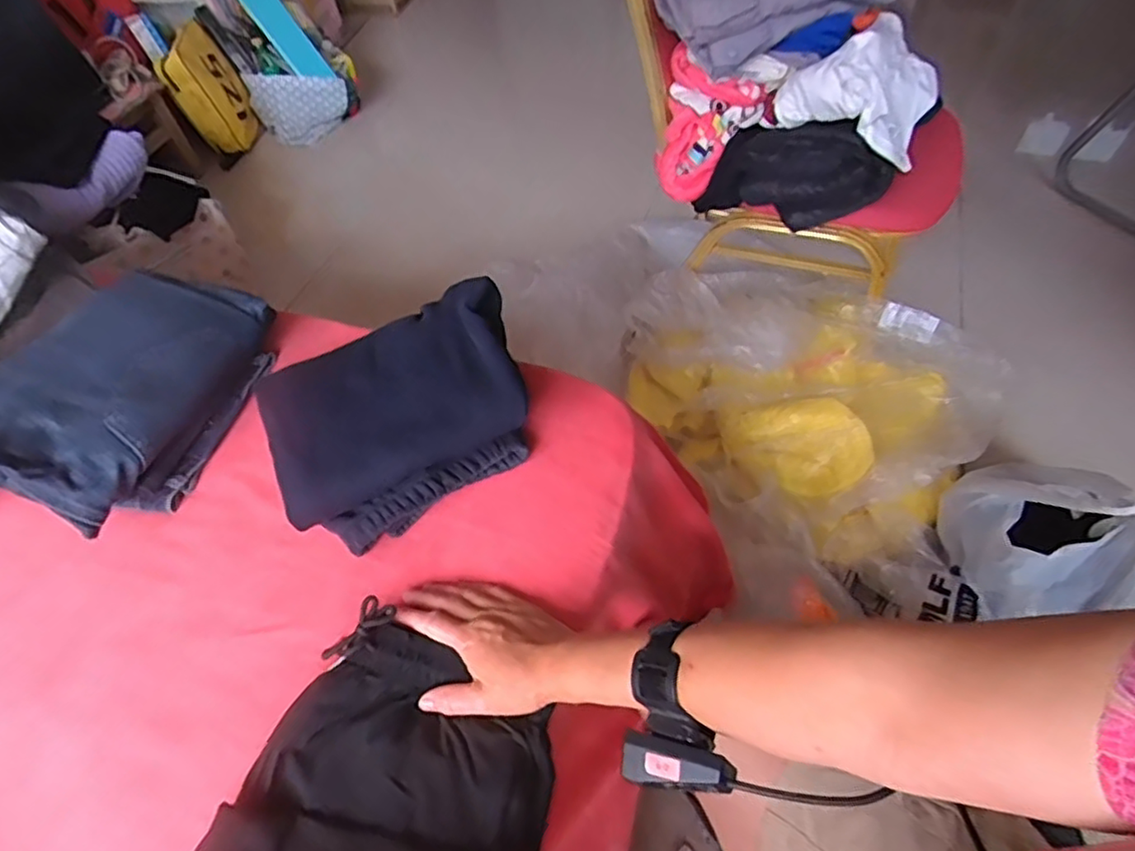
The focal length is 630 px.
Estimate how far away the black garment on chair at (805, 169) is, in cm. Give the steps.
Opposite edges: (694, 200), (891, 186)
Real size ~ 31.9 cm
Apparent size = sqrt((891 - 694)**2 + (200 - 186)**2) = 197 px
Depth = focal length * real size / apparent size = 630 * 31.9 / 197 = 102.0 cm
